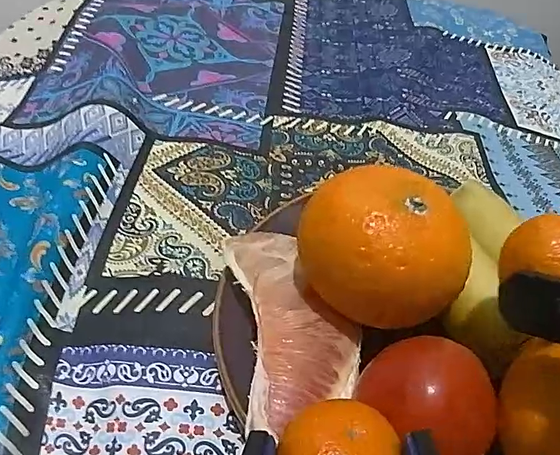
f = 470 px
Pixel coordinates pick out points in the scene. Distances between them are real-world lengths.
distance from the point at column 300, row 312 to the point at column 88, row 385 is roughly 3.5 in
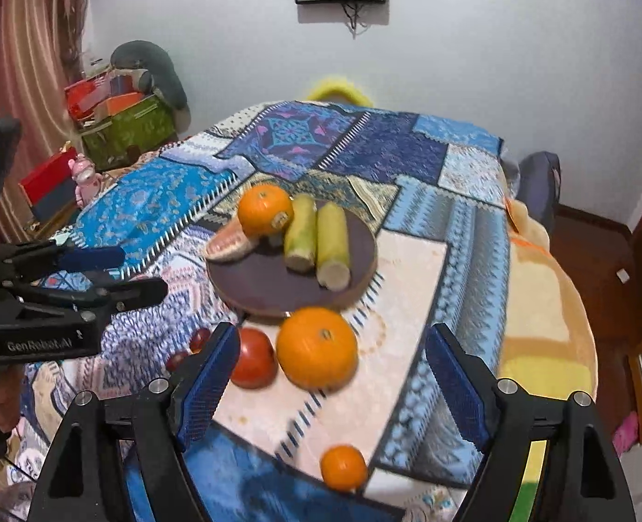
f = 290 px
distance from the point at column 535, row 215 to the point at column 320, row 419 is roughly 51.4 in
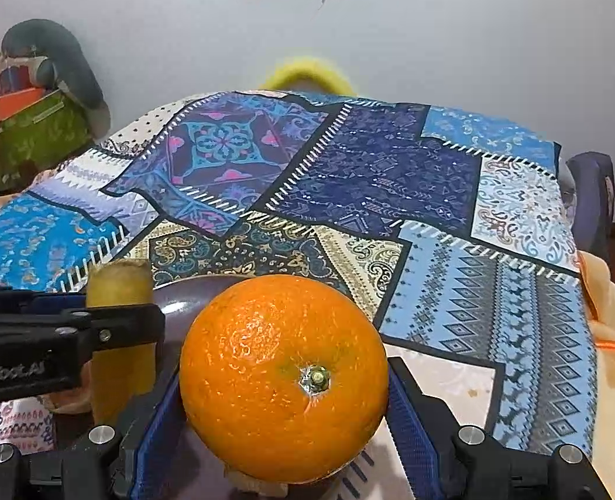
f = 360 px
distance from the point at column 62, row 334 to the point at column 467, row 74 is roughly 50.2 in
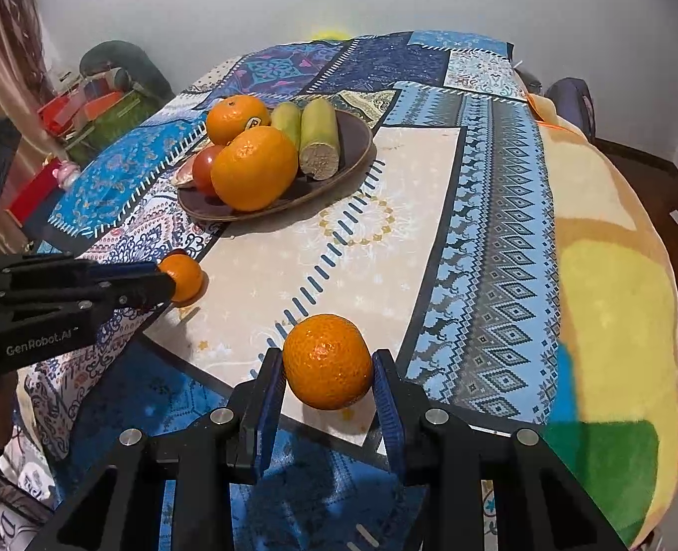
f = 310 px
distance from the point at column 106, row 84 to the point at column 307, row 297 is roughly 67.2 in
